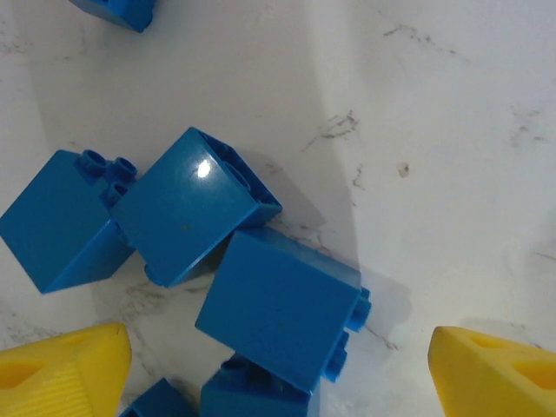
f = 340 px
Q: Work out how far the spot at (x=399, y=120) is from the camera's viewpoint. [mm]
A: 116 millimeters.
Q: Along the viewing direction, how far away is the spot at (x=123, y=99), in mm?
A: 143 millimeters.
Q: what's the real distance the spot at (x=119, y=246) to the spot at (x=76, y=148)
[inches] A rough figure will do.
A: 2 inches.
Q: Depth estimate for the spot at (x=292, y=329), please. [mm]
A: 92 millimeters.
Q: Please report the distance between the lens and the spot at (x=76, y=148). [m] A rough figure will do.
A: 0.15 meters.
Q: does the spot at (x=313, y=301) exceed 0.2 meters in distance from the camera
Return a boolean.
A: False
